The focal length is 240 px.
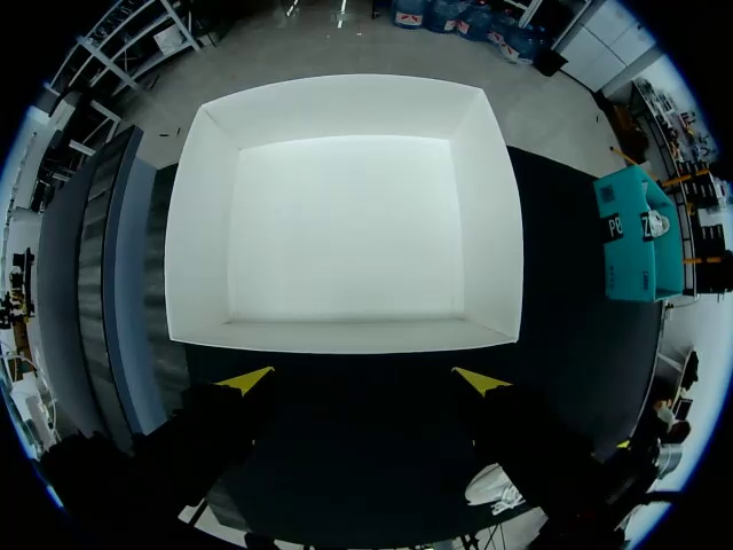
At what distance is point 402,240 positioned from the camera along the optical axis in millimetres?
345

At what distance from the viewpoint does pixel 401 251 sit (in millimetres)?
345

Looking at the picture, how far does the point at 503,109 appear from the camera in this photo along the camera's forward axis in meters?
0.35

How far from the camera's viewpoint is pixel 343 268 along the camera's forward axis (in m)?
0.34

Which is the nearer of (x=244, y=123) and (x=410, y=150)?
(x=244, y=123)

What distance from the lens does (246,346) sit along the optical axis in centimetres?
20.4

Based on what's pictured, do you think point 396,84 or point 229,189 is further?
point 229,189

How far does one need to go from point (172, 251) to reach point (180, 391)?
326mm

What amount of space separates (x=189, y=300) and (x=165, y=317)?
19.9 centimetres

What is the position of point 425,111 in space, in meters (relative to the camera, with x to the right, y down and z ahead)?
(0.087, -0.243, 0.277)

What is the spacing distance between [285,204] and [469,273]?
292mm

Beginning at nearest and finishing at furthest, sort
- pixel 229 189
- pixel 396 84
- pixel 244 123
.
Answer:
pixel 396 84 < pixel 244 123 < pixel 229 189

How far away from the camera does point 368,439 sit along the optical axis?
346 mm

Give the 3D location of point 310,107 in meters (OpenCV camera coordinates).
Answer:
(-0.074, -0.241, 0.266)

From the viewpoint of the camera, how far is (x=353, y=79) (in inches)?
8.60

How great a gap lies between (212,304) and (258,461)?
0.33m

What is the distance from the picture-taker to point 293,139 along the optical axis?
33.9 centimetres

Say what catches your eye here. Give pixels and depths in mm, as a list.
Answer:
- white shoebox [345,219]: 344 mm
